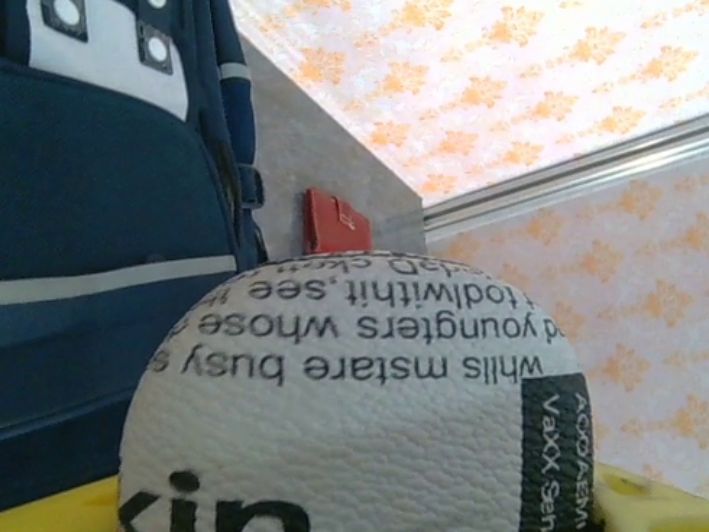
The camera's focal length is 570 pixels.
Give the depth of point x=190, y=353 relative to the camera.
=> 0.066 m
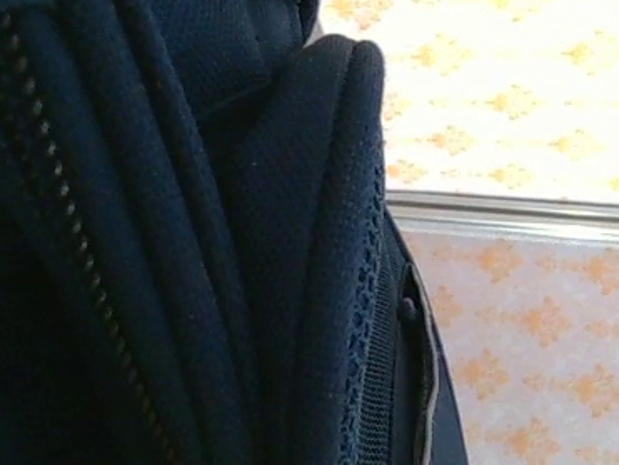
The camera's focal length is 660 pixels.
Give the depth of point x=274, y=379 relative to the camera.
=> 0.075 m
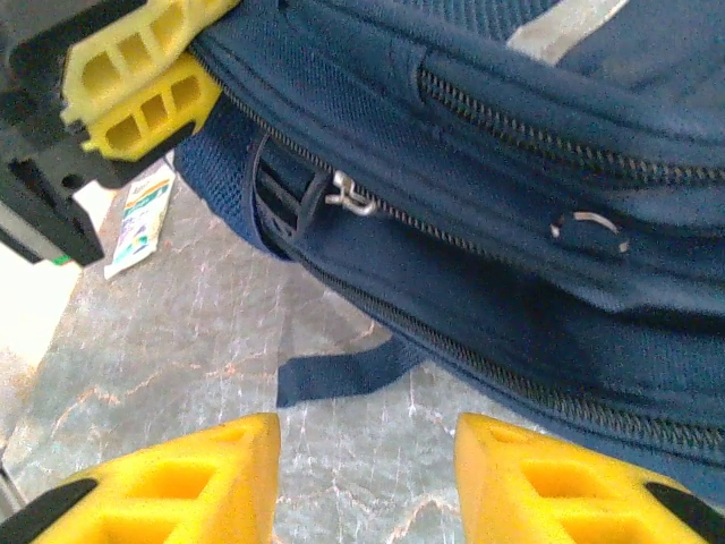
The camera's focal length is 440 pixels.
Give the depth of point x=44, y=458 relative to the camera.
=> 0.435 m
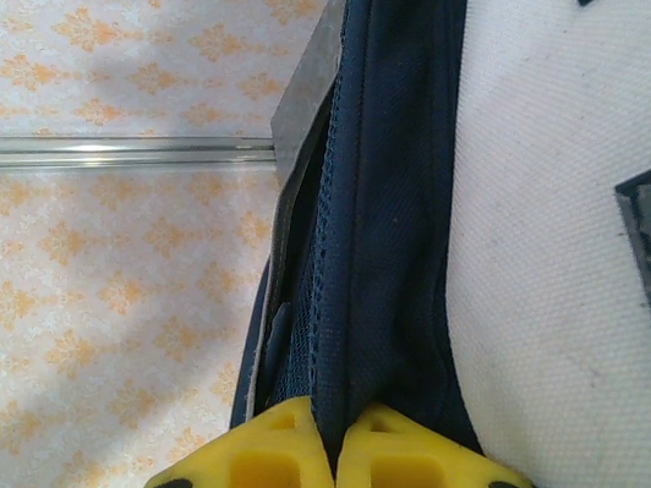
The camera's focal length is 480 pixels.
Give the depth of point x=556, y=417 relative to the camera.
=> 0.068 m
